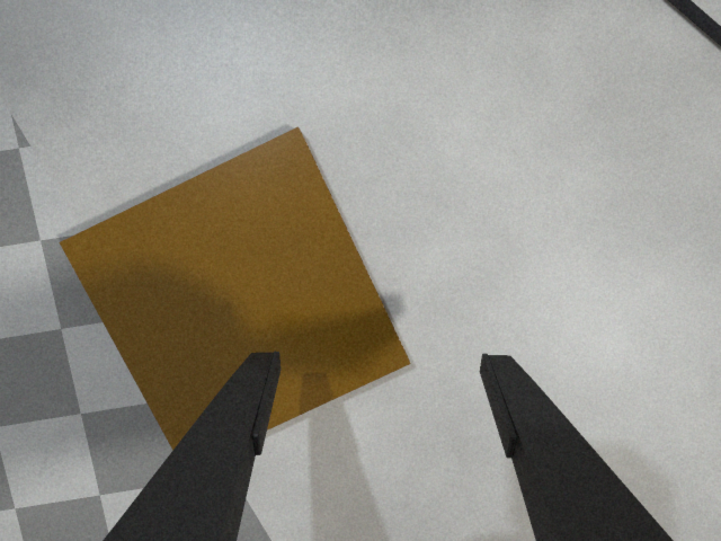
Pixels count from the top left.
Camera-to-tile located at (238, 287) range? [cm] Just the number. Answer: 16.2
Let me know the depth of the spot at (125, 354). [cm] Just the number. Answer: 16.4
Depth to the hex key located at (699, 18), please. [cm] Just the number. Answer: 16.0
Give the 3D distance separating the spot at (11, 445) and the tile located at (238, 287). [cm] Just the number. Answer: 10.3
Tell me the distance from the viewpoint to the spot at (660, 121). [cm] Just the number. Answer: 16.7
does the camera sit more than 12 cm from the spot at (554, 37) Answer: yes
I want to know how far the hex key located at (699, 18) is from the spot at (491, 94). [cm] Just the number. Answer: 7.1
